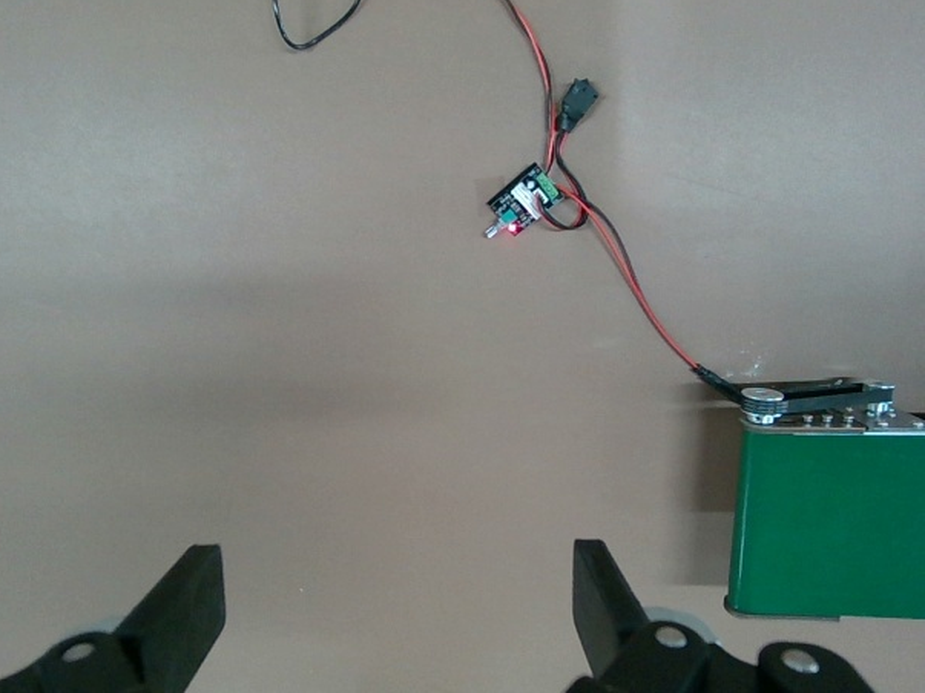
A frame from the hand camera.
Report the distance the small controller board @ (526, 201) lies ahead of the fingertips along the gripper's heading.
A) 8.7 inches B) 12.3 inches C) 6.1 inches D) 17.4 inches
B
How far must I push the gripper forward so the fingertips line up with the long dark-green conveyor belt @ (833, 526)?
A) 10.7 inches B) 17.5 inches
A
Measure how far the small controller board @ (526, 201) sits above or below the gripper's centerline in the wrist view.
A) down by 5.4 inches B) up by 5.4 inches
B
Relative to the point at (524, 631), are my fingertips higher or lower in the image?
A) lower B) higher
B
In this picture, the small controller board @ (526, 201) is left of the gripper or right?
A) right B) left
A
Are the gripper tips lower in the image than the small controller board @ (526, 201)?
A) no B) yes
B
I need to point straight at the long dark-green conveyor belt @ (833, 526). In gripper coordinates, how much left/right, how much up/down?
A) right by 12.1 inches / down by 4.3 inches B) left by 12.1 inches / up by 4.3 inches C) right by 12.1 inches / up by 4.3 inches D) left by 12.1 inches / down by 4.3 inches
A
